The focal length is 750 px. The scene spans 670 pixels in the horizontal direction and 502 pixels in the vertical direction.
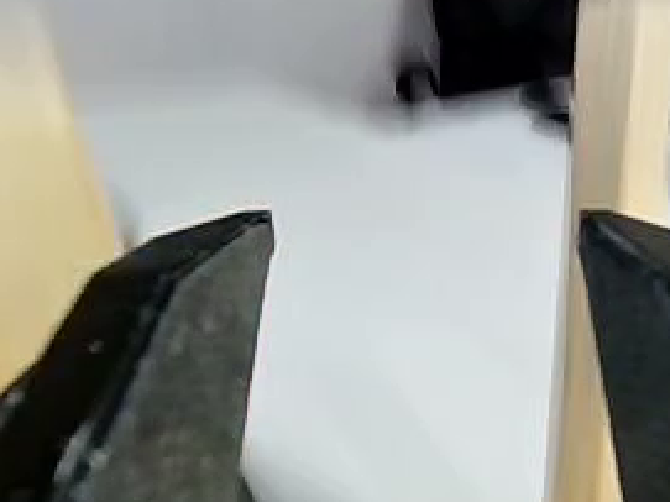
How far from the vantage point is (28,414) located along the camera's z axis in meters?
0.066

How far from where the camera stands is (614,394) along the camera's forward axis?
3.26 inches

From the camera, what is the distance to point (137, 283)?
0.255 ft

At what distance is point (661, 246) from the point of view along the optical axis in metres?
0.079

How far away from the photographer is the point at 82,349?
71 mm

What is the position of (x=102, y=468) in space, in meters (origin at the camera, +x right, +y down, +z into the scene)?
(-0.017, 0.016, 0.062)

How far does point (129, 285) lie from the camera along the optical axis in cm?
7.8

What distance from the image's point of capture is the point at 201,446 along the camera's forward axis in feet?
0.264

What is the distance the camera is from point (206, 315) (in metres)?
0.082

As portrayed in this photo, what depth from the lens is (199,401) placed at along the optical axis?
0.080 meters
